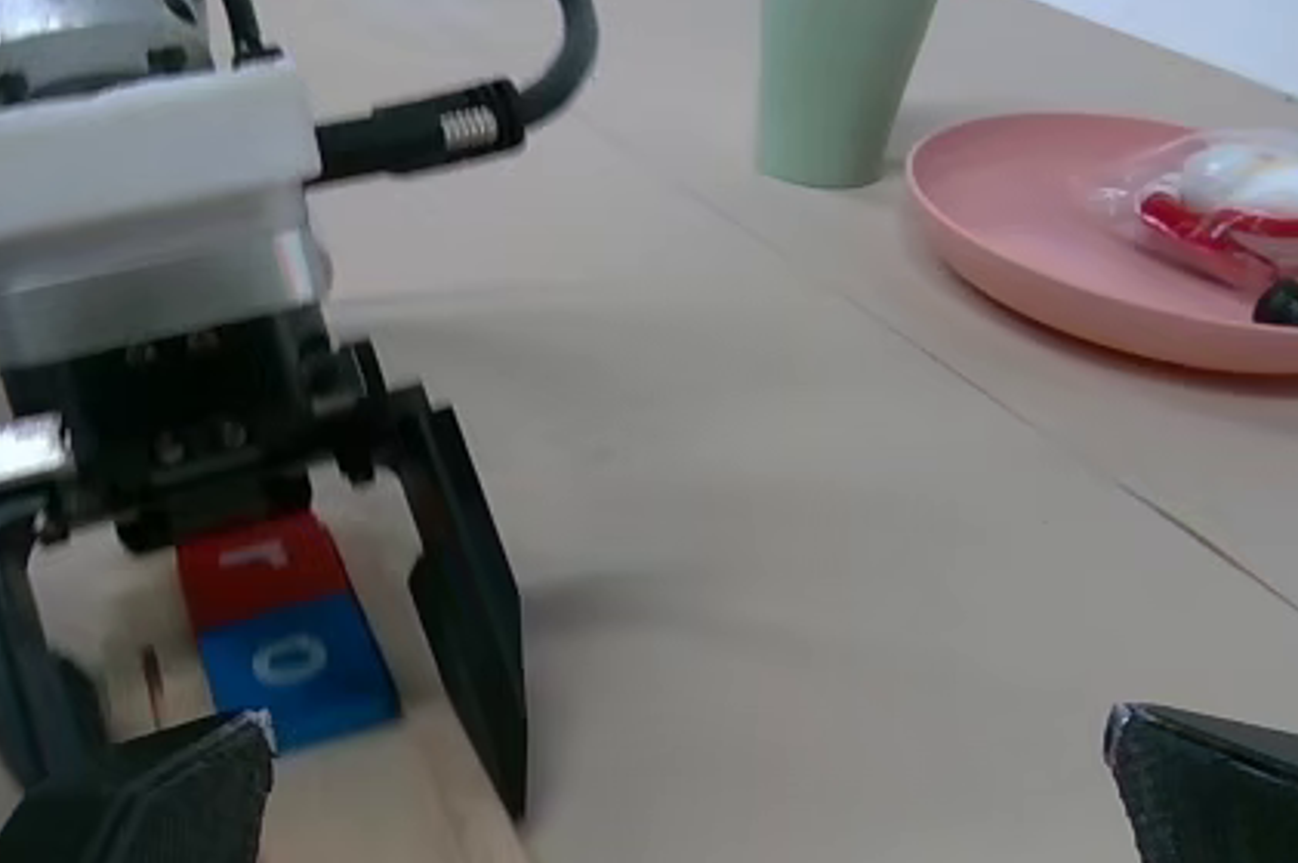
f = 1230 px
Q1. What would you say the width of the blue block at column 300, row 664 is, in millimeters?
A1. around 32 mm

